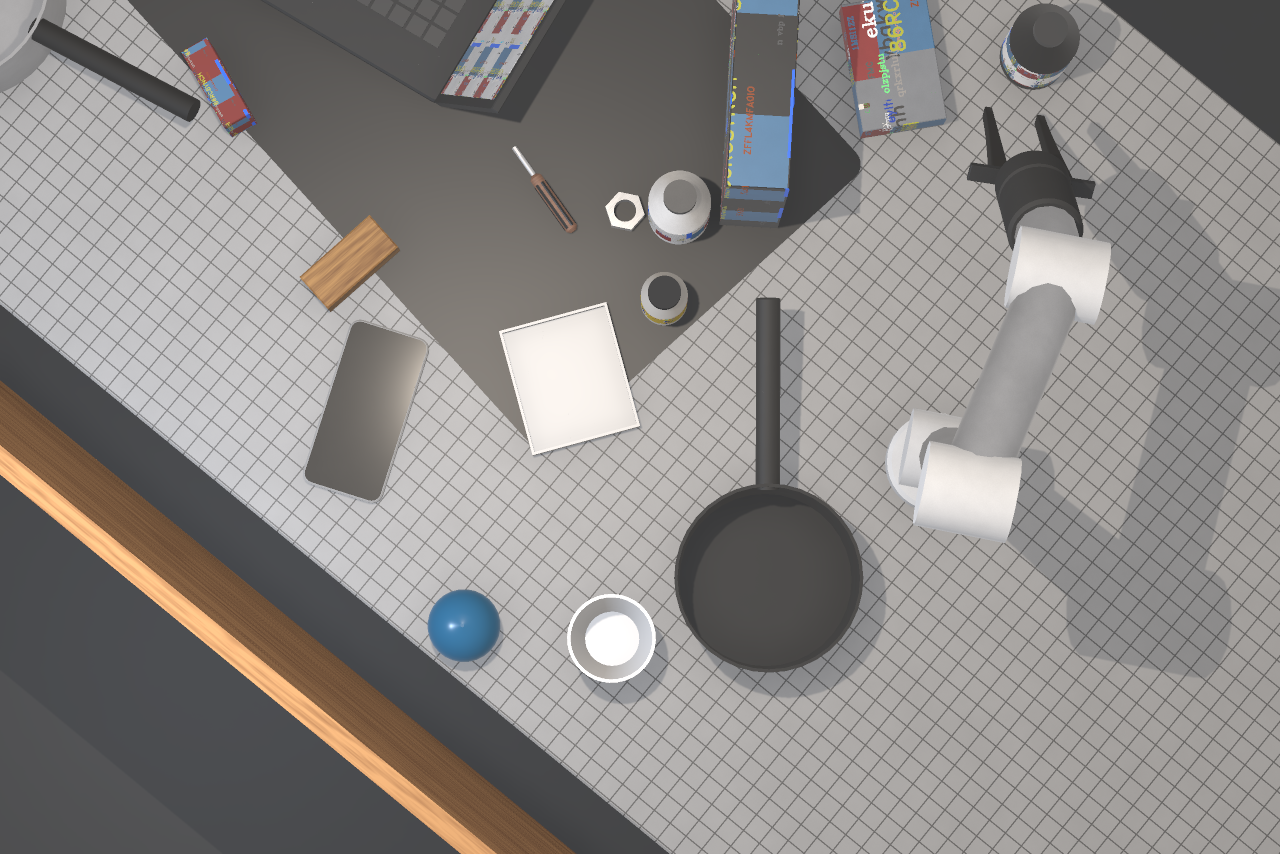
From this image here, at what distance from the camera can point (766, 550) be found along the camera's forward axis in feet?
11.221

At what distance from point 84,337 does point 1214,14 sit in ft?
4.645

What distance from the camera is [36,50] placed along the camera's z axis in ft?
11.144

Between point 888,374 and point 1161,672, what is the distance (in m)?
0.373

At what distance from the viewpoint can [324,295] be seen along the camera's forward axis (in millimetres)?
3405

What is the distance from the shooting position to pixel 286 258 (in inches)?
135.49

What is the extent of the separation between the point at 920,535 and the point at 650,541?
9.83 inches

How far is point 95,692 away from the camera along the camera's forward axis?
13.483 ft

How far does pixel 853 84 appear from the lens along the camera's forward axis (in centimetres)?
342.1

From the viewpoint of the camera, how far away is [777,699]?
3416 mm

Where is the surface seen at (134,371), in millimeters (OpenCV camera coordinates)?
(-469, -51, 3435)

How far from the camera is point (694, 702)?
3.416 m

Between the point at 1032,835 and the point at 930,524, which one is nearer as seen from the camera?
the point at 930,524

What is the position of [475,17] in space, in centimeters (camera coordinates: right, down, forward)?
(-15.3, -38.1, 344.2)

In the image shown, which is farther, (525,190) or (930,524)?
(525,190)

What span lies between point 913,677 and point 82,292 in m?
0.849
